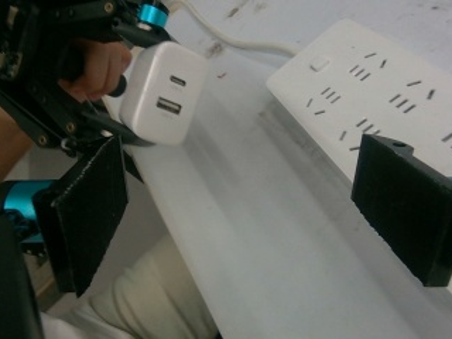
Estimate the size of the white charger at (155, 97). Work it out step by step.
True span ≈ 4.6 cm
Opposite edges: (137, 134), (181, 46)
Span in the image = √((181 − 137)² + (134 − 46)²) = 98 px
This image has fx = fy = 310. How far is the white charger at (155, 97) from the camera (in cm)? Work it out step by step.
Depth = focal length × true span / span in the image = 310 × 4.6 / 98 = 14.6 cm
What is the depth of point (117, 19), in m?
0.17
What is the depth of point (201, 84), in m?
0.15
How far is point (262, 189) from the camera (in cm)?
26.0
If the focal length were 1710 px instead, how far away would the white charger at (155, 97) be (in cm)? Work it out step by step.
Depth = focal length × true span / span in the image = 1710 × 4.6 / 98 = 80.3 cm
